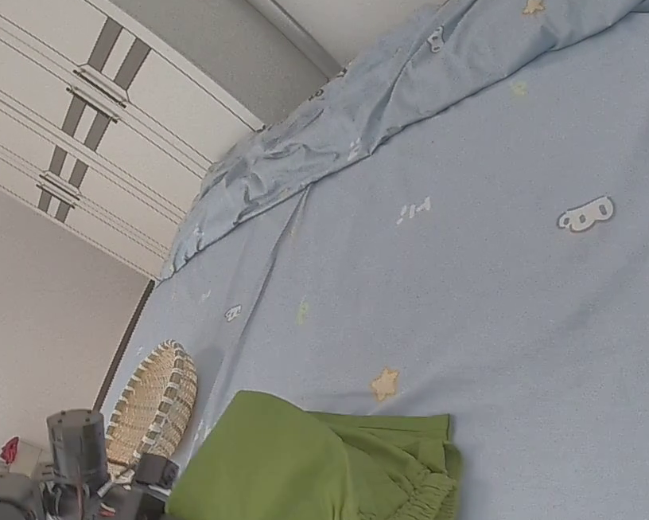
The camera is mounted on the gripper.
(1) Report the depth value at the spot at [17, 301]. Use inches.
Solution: Roughly 116.5 in from the viewpoint.
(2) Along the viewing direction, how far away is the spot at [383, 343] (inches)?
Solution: The spot at [383, 343] sits about 16.4 in away.
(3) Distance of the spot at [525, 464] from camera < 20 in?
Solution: yes
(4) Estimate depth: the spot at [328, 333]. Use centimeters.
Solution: It's roughly 50.1 cm from the lens.
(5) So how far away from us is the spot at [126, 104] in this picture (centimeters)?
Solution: 155.5 cm or so.
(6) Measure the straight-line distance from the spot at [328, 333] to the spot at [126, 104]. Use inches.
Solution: roughly 58.3 in
